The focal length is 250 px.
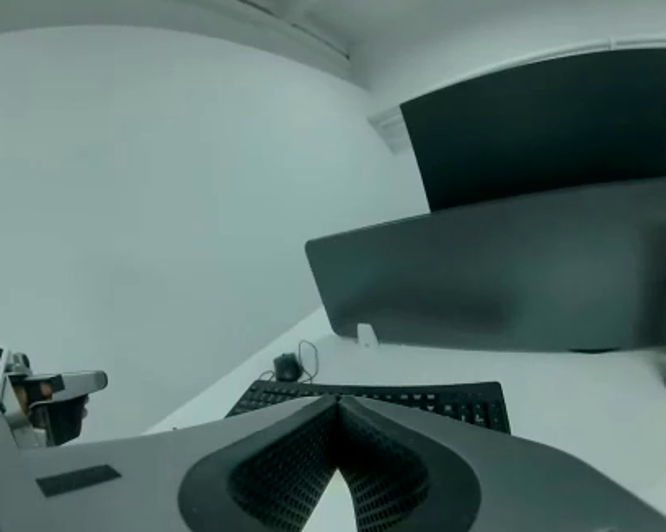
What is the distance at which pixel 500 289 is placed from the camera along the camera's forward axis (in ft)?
1.076

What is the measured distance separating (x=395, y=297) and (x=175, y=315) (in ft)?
3.369

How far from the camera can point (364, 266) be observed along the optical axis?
46.1 centimetres

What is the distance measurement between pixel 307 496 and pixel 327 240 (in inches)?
17.26

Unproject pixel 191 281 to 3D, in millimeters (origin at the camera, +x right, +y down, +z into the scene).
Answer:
(-675, 71, 1102)

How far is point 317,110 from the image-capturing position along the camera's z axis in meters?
1.989

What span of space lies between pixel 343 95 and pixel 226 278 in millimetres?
2296

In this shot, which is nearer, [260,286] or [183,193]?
[183,193]

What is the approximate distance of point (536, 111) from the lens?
0.985 feet

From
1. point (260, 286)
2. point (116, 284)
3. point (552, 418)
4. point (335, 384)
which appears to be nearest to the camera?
point (552, 418)

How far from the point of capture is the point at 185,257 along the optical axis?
1.090 meters

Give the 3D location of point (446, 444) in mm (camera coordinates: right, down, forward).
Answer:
(33, 53, 59)

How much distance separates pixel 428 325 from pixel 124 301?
1.127 meters

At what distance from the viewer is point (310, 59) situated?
216.1 centimetres

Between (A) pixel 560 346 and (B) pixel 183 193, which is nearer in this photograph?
(A) pixel 560 346

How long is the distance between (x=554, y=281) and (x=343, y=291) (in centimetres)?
37.9

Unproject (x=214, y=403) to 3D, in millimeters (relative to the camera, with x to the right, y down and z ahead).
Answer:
(-264, 301, 477)

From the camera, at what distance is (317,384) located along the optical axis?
0.428m

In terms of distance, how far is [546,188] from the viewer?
0.345 meters

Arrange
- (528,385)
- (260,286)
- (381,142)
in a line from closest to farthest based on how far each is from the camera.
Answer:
1. (528,385)
2. (260,286)
3. (381,142)

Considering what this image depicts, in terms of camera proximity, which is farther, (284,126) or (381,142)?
(381,142)

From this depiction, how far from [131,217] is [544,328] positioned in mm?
1387

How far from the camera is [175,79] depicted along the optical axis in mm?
1070
